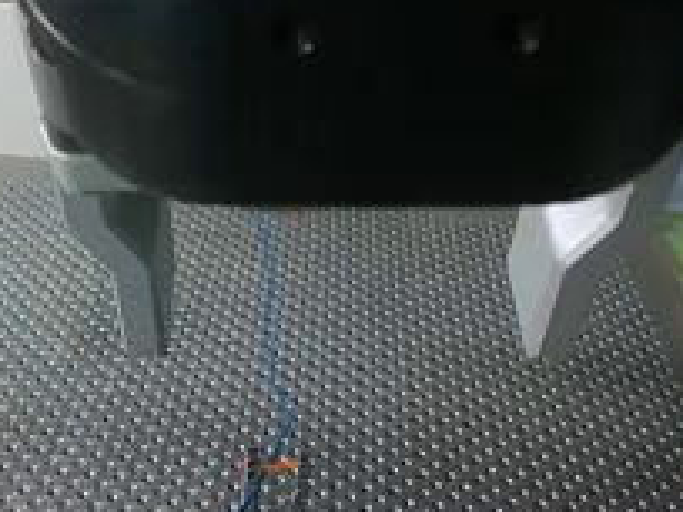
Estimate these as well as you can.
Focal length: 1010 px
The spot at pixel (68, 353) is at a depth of 80.0 cm.
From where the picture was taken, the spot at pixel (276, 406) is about 76.7 cm away.
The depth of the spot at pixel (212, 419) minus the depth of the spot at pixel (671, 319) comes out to -18.1 cm.
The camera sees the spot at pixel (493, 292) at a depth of 93.9 cm.
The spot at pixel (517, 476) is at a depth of 72.7 cm.
